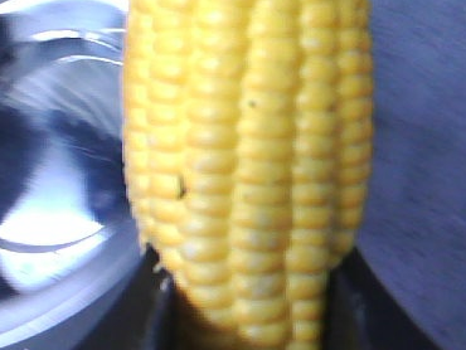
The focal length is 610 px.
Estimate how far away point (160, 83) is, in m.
0.095
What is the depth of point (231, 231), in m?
0.091
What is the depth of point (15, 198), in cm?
34.8
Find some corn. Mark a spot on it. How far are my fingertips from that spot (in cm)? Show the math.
Where the fingertips would meet: pixel (240, 282), depth ≈ 11.7 cm
Corn: pixel (247, 74), depth ≈ 9.1 cm
Ahead = object depth - fingertip depth = 9.1 - 11.7 = -2.6 cm
Right of the fingertips ≈ 0.1 cm
Down from the fingertips ≈ -3.8 cm
Straight-line distance = √(ahead² + right² + down²) = √((-2.6)² + 0.1² + (-3.8)²) = 4.6 cm
